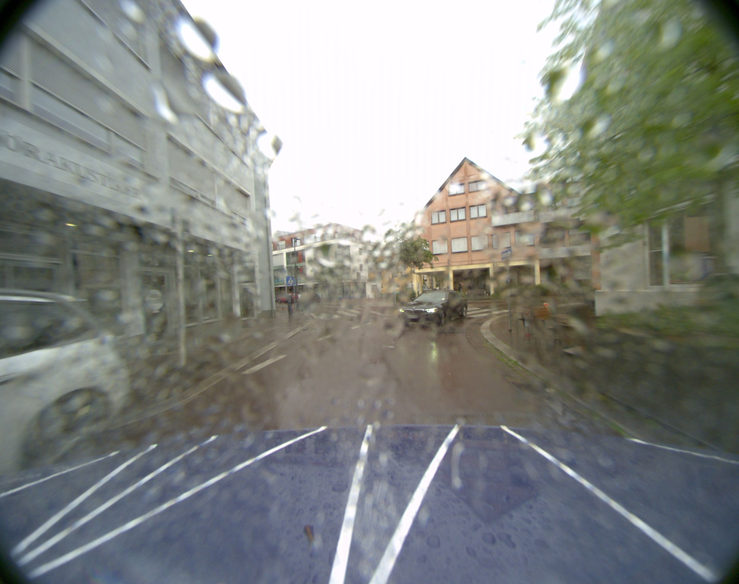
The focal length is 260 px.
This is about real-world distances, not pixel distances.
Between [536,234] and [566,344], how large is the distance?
2528cm

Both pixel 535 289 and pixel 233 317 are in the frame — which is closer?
pixel 233 317

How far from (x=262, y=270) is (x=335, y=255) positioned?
80.2ft

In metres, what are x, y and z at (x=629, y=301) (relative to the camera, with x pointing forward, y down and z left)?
(7.19, 0.17, -7.15)

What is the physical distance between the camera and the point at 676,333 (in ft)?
8.72

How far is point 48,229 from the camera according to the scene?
568 centimetres

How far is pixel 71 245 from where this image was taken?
216 inches

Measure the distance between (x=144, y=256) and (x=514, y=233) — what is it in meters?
27.7

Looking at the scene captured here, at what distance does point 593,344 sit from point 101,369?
5.50m

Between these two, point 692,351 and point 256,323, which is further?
point 256,323

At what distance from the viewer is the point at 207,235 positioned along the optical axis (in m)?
8.43

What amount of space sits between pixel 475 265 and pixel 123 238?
2661cm

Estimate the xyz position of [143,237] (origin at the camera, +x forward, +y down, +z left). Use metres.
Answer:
(6.68, -1.47, 5.85)

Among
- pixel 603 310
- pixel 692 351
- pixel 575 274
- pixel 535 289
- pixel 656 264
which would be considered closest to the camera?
pixel 692 351

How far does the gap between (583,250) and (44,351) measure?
32.0 metres

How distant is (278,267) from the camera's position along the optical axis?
162 ft

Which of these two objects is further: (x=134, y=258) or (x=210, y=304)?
(x=210, y=304)

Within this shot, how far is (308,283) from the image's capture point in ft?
150

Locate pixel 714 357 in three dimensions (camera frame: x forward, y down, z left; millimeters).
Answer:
(2264, 548, -2999)

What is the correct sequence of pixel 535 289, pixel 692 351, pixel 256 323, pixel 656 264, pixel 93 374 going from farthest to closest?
pixel 535 289, pixel 256 323, pixel 656 264, pixel 93 374, pixel 692 351

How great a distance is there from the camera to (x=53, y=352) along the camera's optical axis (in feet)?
7.36

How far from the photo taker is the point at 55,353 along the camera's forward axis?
2.28m

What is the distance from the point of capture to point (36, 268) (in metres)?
4.91
